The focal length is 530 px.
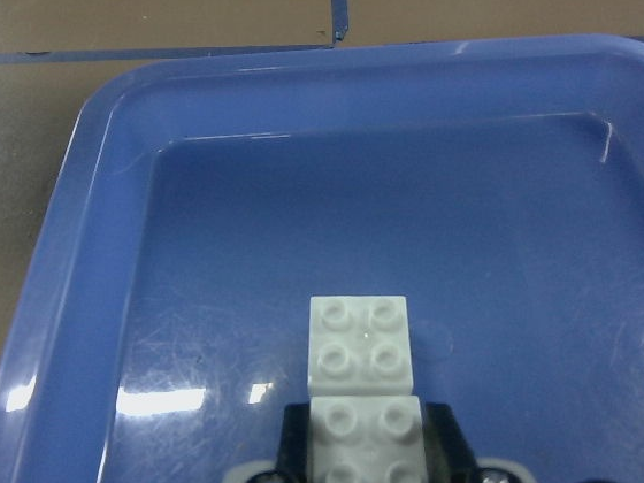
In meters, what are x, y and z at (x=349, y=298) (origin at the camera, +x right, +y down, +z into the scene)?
(0.009, 0.019, 0.178)

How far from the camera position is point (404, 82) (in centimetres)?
24.9

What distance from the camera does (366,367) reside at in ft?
0.53

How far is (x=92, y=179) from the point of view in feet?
0.69

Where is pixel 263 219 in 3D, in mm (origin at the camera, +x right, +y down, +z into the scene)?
(-25, -10, 228)

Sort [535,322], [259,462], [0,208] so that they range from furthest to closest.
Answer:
[0,208] > [535,322] > [259,462]

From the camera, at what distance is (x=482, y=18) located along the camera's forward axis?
0.32 meters

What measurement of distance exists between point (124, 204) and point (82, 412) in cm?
9.0

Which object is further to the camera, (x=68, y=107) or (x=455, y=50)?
(x=68, y=107)

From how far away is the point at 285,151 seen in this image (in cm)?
25.3

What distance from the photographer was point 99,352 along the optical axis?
18.7 centimetres

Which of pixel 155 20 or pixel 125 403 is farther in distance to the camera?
pixel 155 20

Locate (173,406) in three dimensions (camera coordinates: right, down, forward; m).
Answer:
(-0.050, 0.055, 0.179)

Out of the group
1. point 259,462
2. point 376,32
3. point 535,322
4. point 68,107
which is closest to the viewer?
point 259,462

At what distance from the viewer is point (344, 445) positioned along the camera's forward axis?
0.15 metres

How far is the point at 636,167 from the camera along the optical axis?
0.23 metres

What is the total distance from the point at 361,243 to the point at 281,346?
55mm

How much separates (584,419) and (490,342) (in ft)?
0.12

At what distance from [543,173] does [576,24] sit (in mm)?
134

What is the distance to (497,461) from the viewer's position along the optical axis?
6.29 inches

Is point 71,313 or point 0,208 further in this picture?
point 0,208

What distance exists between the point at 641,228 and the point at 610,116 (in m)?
0.07

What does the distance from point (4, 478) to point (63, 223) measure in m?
0.09
